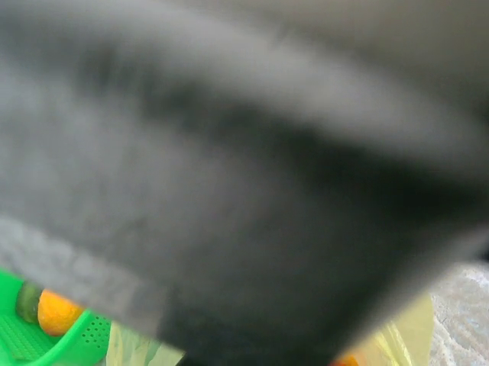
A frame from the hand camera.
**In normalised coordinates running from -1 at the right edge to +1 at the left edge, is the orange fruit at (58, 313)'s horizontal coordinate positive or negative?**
Positive

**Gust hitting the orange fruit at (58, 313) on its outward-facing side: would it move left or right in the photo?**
Right

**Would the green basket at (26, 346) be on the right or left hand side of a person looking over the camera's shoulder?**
Left

